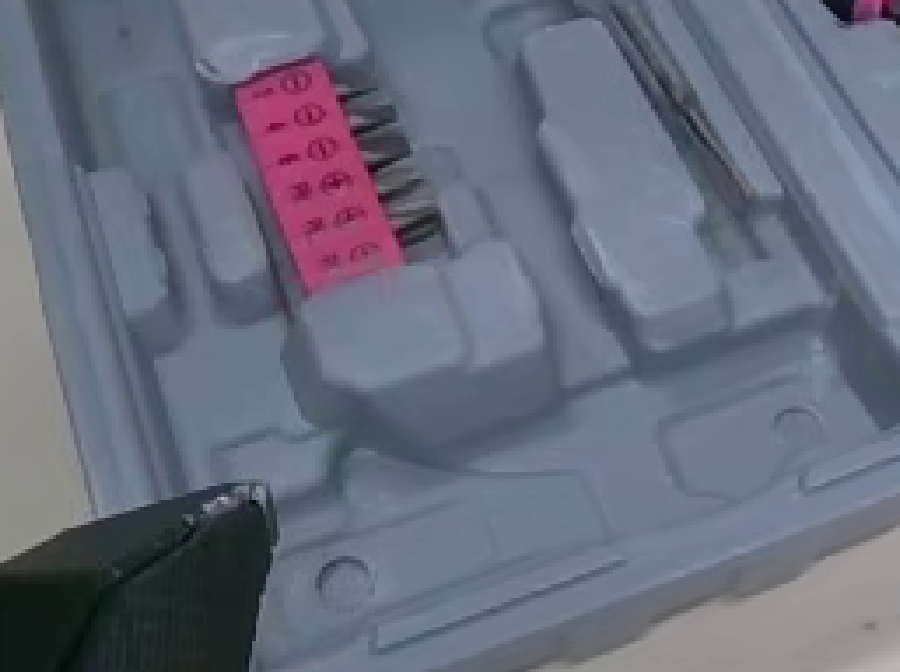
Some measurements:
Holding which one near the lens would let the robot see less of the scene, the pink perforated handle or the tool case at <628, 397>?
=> The tool case.
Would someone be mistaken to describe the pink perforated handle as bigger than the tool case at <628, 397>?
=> Yes.
